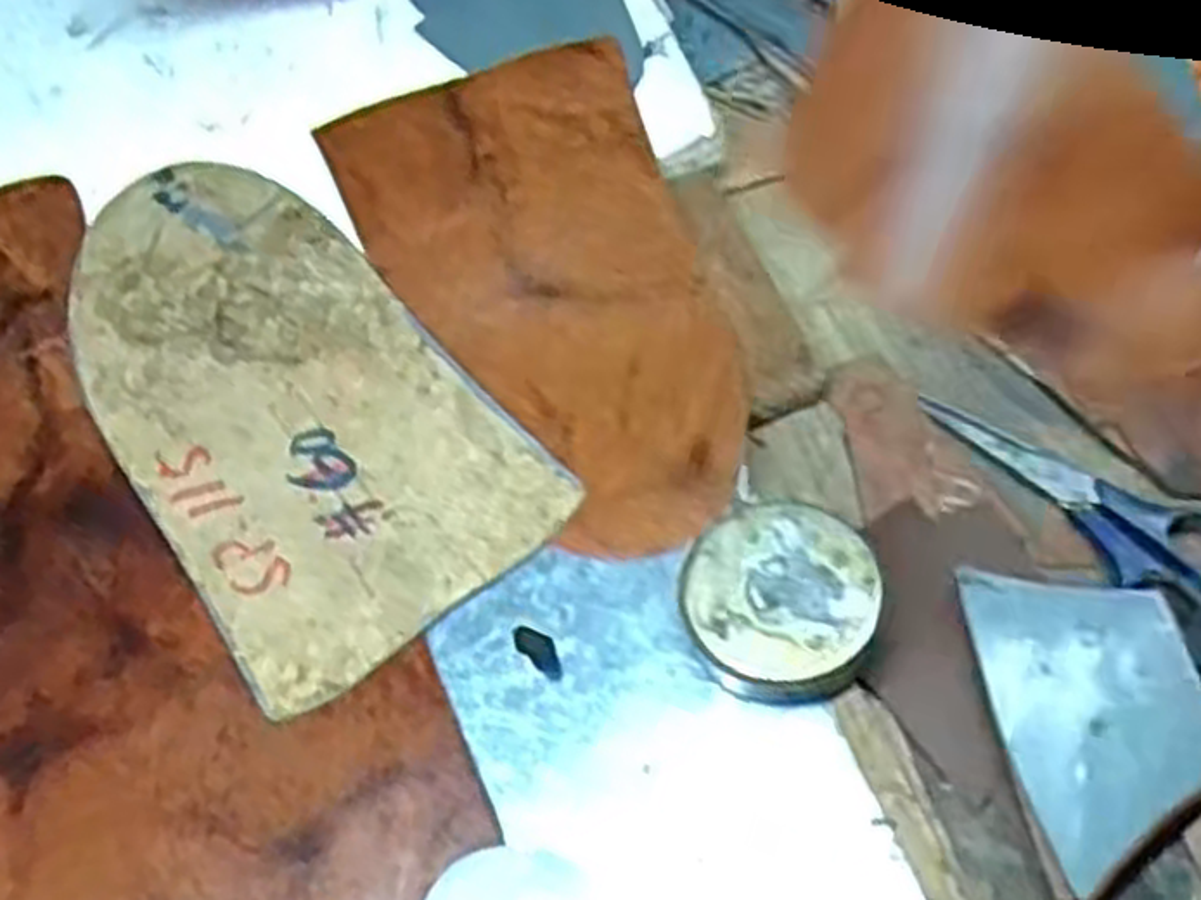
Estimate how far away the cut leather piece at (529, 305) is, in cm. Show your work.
Opposite edges: (460, 78), (654, 554)
Physical size ≈ 23.8 cm
Apparent size = √((654 - 460)² + (554 - 78)²) = 514 px
Focal length ≈ 1270 px
Distance = focal length × physical size / apparent size = 1270 × 23.8 / 514 = 58.8 cm
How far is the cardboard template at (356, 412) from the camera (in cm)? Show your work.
Opposite edges: (115, 195), (435, 621)
Physical size ≈ 24.2 cm
Apparent size = √((435 - 115)² + (621 - 195)²) = 533 px
Distance = focal length × physical size / apparent size = 1270 × 24.2 / 533 = 57.7 cm
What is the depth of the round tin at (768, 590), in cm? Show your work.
Opposite edges: (678, 603), (883, 603)
Physical size ≈ 8.1 cm
Apparent size = 883 - 678 = 205 px
Distance = focal length × physical size / apparent size = 1270 × 8.1 / 205 = 50.2 cm
